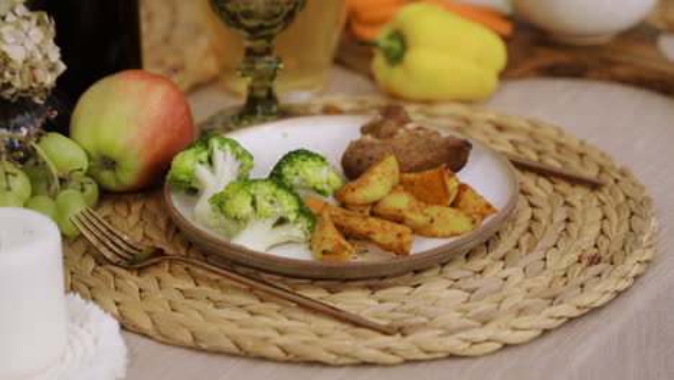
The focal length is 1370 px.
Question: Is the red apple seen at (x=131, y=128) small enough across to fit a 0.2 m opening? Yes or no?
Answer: yes

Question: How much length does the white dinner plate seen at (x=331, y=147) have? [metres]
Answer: It's 0.227 m long.

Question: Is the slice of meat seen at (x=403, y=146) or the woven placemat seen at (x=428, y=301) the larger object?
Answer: The woven placemat, at its longest.

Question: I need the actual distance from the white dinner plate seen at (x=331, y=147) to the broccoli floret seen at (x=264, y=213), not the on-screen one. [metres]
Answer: About 0.160 m, straight-line.

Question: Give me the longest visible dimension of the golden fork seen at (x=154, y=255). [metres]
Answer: My estimate is 0.209 m.

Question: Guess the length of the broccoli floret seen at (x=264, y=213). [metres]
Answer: Approximately 0.063 m.

